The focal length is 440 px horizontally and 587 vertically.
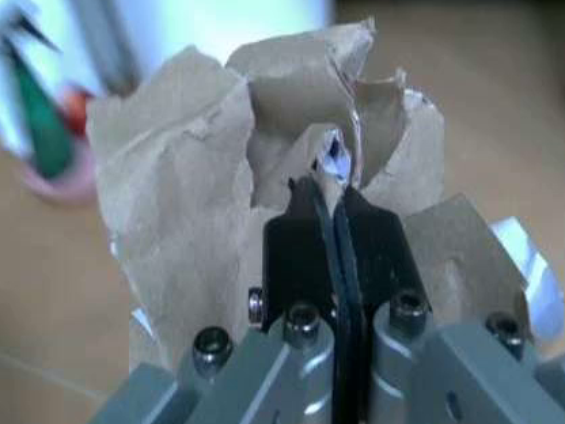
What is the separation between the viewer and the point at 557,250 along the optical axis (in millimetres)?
529

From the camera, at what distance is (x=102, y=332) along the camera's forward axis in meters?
0.557

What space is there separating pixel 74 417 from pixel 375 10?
31.16 inches

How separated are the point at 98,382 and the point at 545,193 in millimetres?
595

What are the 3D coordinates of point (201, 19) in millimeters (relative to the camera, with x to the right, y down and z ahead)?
(-111, -197, 589)

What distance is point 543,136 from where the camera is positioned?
0.640 metres

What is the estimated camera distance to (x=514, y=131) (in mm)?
657

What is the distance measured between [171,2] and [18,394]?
0.416 m

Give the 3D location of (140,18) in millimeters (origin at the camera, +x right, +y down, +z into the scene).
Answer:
(-200, -205, 606)

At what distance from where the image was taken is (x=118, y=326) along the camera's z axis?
560 mm

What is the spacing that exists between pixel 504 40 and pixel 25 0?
2.756 feet

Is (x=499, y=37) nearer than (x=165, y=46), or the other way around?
(x=165, y=46)

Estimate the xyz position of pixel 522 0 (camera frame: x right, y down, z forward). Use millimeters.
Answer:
(479, -317, 864)

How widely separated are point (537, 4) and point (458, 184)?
1.453ft

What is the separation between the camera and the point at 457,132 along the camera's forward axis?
67.5 centimetres

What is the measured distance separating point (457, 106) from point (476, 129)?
52 mm

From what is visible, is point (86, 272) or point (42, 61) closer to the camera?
point (86, 272)

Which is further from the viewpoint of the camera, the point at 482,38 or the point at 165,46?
the point at 482,38

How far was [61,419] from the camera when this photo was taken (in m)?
0.497

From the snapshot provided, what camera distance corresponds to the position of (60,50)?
792 millimetres

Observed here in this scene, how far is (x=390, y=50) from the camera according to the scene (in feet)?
2.724
